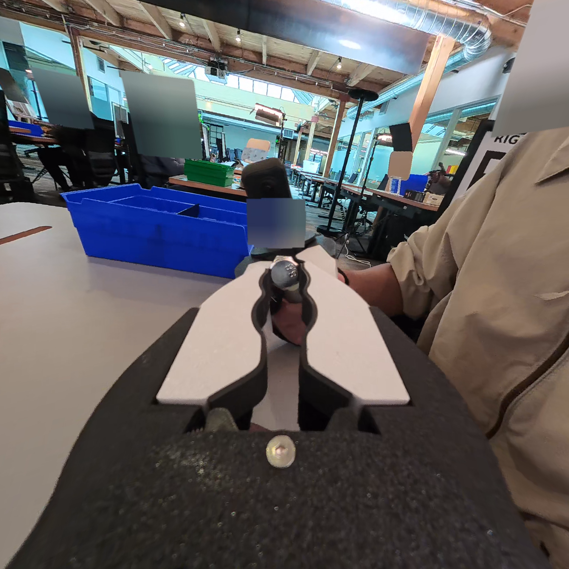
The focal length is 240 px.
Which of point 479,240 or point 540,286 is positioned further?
point 479,240

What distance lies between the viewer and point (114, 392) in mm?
64

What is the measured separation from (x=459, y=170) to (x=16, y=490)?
1.027 m

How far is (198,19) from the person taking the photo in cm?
484.5

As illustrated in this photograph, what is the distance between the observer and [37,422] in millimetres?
178

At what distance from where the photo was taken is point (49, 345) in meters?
0.241

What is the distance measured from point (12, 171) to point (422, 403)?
3246mm

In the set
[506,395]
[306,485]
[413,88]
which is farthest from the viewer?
[413,88]

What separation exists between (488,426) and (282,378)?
27.2 centimetres

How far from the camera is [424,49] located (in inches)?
130.46

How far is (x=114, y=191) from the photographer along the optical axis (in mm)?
472

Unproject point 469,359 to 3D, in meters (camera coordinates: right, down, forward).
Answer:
(0.240, 0.099, 0.312)

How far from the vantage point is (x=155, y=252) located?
0.409 meters

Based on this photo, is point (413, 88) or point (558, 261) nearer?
point (558, 261)

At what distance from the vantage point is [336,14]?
3.065 m

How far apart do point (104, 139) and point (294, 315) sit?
3.876m

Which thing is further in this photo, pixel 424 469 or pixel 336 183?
pixel 336 183

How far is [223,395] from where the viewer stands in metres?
0.064

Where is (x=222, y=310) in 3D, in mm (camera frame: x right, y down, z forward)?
(-24, 10, 93)

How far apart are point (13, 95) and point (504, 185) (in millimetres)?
4531

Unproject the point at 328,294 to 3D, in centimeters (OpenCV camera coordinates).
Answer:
(1.9, 0.5, 10.2)

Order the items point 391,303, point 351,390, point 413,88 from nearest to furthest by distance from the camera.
point 351,390, point 391,303, point 413,88
